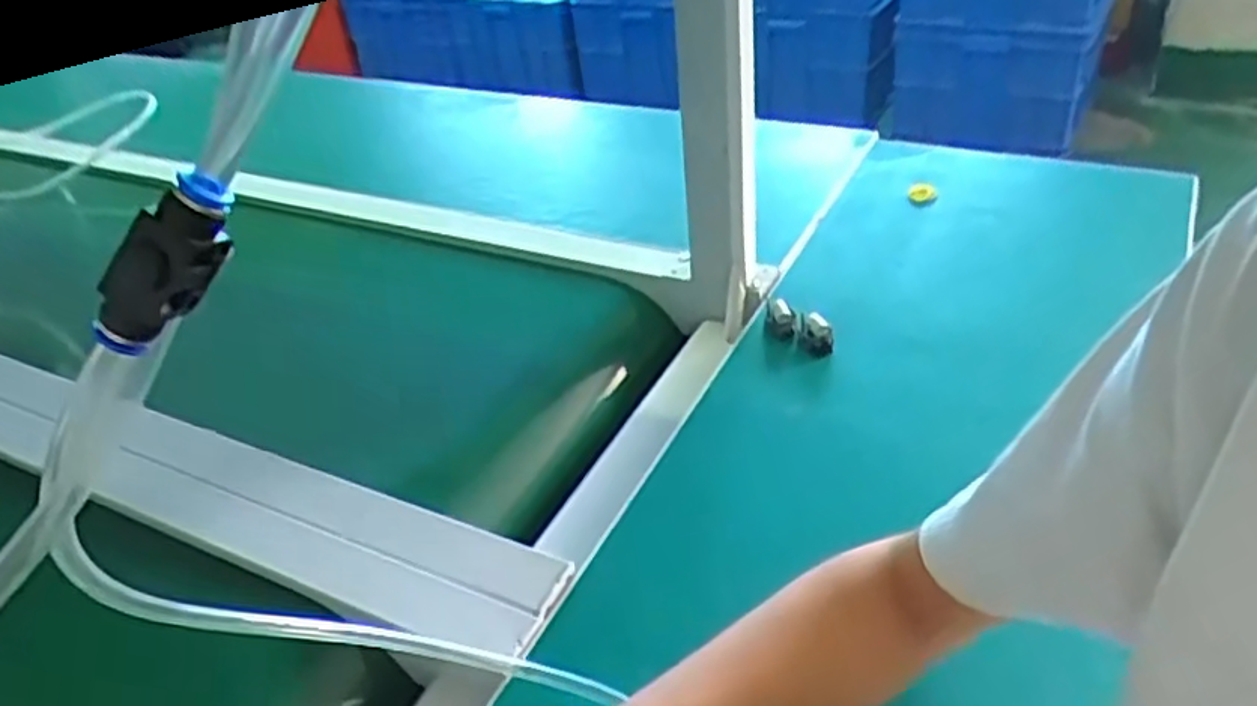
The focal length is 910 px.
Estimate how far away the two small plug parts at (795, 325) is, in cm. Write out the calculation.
Edges: (766, 312), (834, 343)
True size ≈ 5.5 cm
Size in pixels = √((834 − 766)² + (343 − 312)²) = 75 px
Distance = focal length × true size ÷ size in pixels = 910 × 5.5 ÷ 75 = 66.7 cm
